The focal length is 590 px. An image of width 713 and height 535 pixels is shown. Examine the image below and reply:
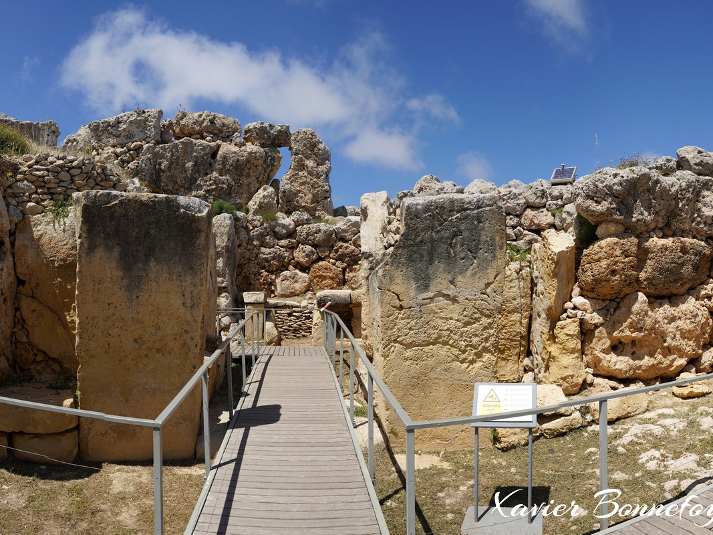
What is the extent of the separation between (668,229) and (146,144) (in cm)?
1279

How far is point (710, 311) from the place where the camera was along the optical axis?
7.39 metres

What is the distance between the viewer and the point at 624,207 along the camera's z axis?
6.88 meters

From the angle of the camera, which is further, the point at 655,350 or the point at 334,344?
the point at 334,344

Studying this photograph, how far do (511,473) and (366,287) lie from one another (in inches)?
113

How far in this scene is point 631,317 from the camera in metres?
7.00

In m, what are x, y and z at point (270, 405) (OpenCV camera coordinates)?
(-1.03, 1.65, 7.05)

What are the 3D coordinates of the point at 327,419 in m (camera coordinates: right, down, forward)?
(-0.33, 1.69, 6.57)

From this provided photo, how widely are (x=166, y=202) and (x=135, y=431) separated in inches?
108

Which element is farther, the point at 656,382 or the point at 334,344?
the point at 334,344

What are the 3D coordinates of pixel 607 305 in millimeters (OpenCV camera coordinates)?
(2935, 451, 7100)

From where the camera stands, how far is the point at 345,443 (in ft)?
19.2

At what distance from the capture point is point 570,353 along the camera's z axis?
693cm

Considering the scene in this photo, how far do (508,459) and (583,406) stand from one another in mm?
1176

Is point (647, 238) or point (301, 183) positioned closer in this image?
point (647, 238)

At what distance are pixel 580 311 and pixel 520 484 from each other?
2.31 metres

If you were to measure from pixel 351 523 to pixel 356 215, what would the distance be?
43.5 ft

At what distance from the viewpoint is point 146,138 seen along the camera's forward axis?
15.5m

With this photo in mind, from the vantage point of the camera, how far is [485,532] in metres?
4.66

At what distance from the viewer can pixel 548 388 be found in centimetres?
665

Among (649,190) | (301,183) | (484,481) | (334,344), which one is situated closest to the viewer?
(484,481)

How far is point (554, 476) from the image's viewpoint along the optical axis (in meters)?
5.59

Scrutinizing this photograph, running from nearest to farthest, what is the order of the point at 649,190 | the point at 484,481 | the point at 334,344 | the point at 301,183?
1. the point at 484,481
2. the point at 649,190
3. the point at 334,344
4. the point at 301,183
